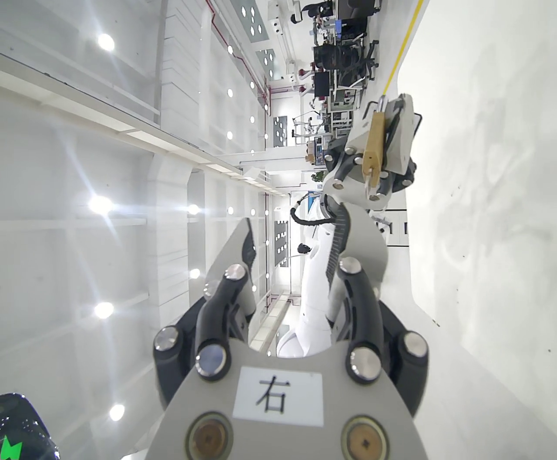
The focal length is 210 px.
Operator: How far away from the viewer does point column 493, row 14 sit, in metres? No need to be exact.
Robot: 0.20
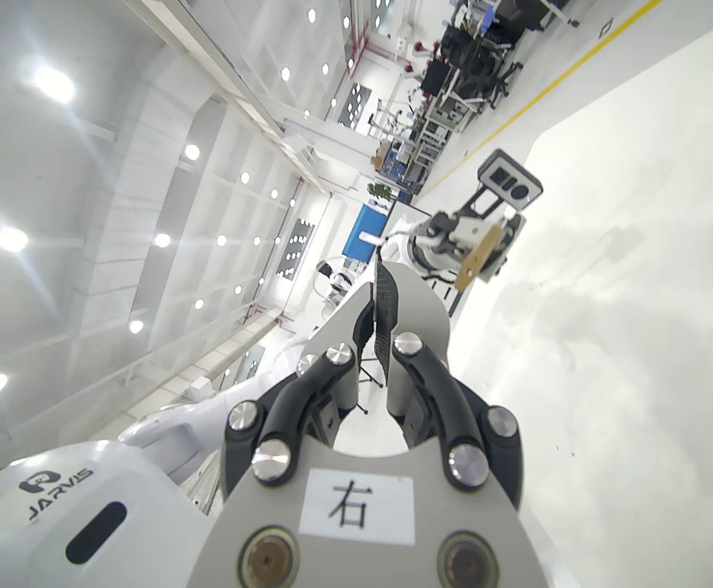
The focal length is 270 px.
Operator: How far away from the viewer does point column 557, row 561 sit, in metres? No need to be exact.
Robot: 0.23
